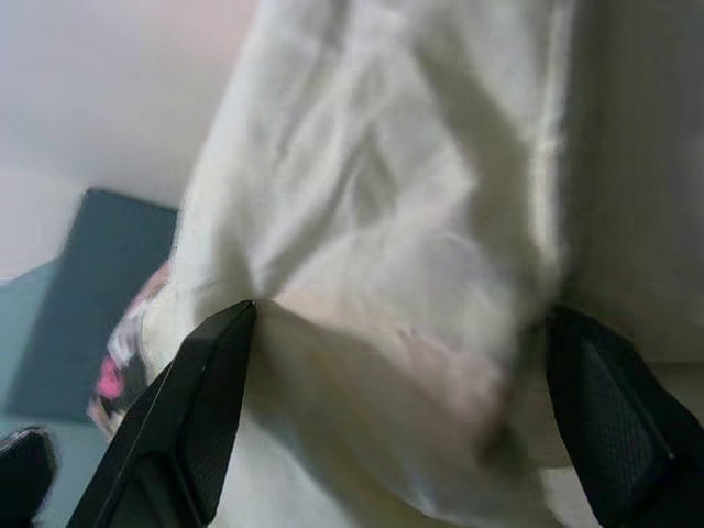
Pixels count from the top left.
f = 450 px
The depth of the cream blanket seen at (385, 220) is 3.6 inches.
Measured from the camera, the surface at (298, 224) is 4.1 inches away.
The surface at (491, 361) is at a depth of 3.3 inches.
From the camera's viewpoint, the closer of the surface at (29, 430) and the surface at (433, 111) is the surface at (433, 111).
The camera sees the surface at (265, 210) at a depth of 4.2 inches.
